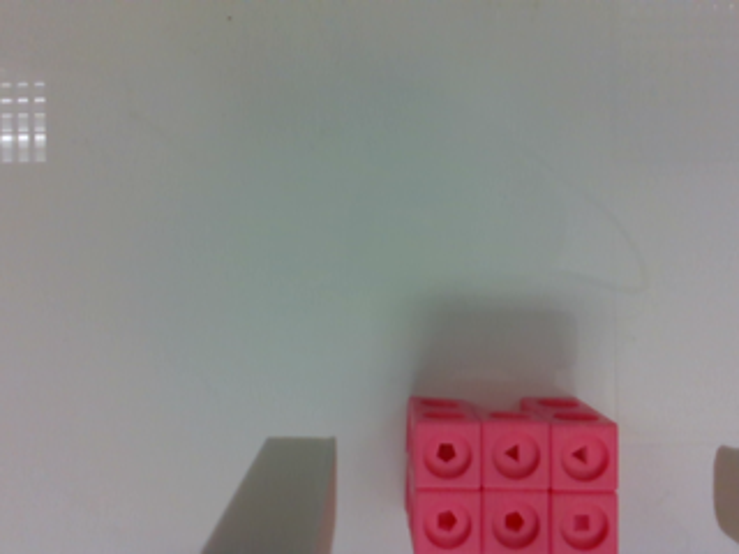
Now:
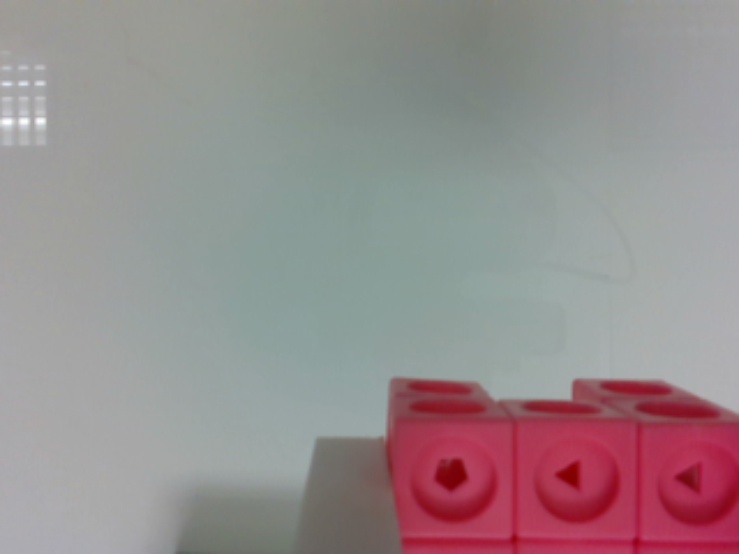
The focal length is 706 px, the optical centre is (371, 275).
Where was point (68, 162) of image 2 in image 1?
[68, 181]
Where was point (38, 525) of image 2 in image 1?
out of view
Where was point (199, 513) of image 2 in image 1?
out of view
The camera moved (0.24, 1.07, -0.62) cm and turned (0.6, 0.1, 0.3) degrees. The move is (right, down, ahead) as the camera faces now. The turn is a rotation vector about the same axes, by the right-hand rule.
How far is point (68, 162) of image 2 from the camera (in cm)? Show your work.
Match in image 1: (68, 181)
Lens distortion: small
Without the rotation = (68, 181) rotated by (-0.6, -0.1, -0.3) degrees = (66, 190)
Parallax in y = 190 − 162 = 28 px
Pixels from centre = 190 − 275 = -85 px
Depth = (focal length × move down − pixels from centre × move ahead) / parallax = (706 × 1.07 − (-85) × (-0.62)) / 28 = (755.42 − 52.7) / 28 = 702.72 / 28 = 25.1 cm
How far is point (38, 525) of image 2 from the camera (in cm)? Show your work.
Match in image 1: out of view, so can't triangulate
Depth ≈ 25.5 cm
